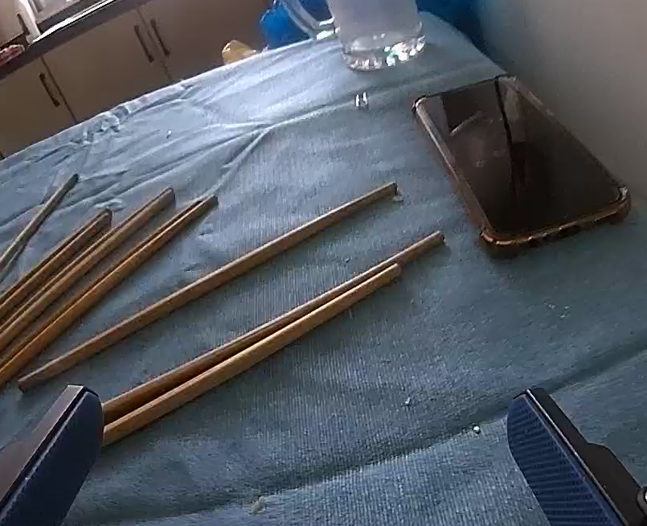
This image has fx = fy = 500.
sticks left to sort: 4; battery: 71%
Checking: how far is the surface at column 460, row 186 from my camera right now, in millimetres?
About 251 mm.

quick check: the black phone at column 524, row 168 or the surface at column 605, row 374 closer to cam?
The surface at column 605, row 374.

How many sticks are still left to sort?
4 sticks

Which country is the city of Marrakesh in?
Morocco

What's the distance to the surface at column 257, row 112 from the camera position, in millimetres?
About 409 mm.

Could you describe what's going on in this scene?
A table covered with a wrinkled blue cloth holds several thin wooden sticks, a phone and a clear glass mug. Two dark gripper fingers reach in from the bottom corners. Pale cupboards with dark handles are visible in the background.

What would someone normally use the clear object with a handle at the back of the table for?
It is normally used for holding a drink.

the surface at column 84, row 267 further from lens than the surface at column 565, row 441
Yes.

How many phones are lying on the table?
One phone

